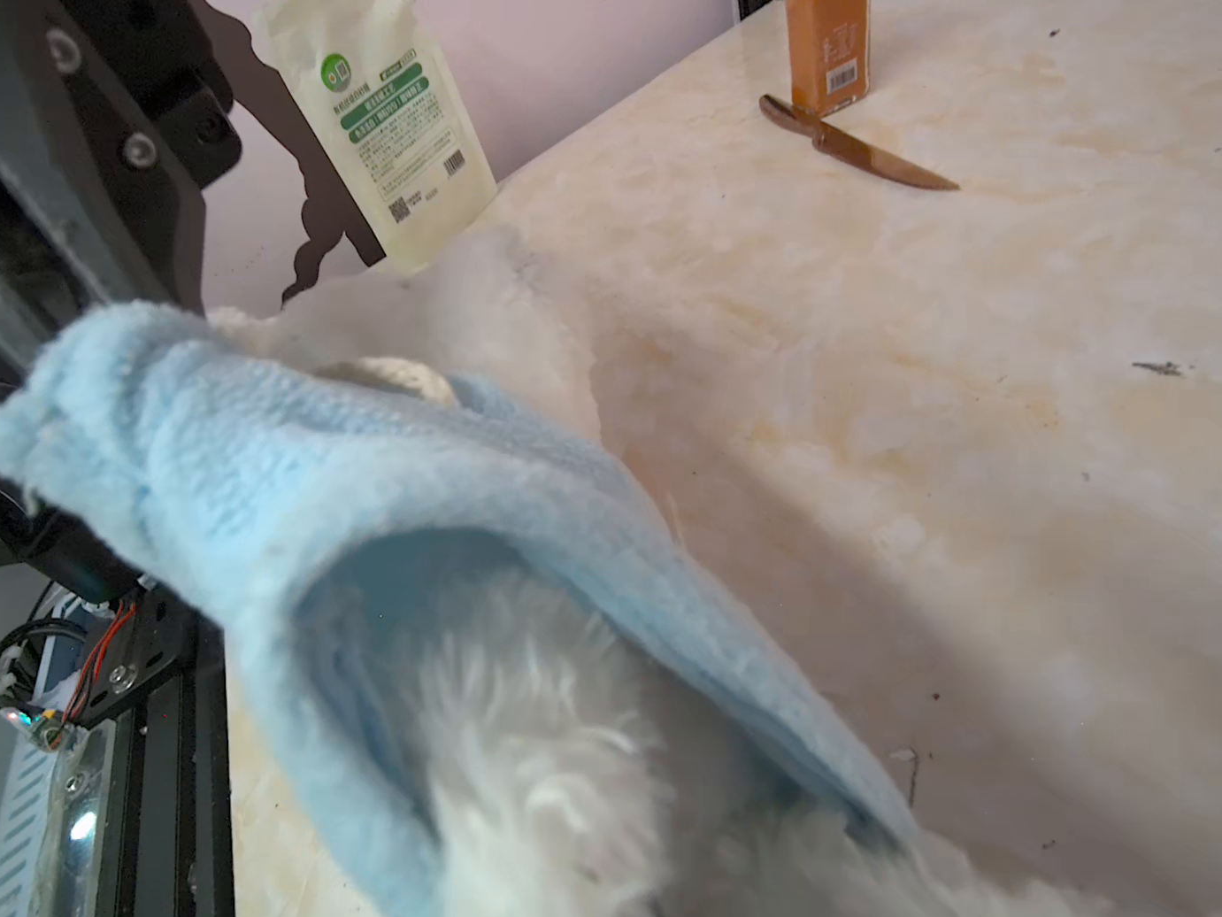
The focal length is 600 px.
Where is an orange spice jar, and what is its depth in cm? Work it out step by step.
Pixel: (831, 62)
Opposite edges: (789, 40), (868, 40)
Apparent span = 868 - 789 = 79 px
Physical span ≈ 5.3 cm
Depth = focal length * physical span / apparent span = 600 * 5.3 / 79 = 40.3 cm
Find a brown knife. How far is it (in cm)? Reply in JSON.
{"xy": [831, 139], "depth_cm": 42.0}
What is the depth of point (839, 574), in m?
0.227
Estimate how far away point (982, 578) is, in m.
0.208
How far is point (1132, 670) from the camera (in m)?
0.176
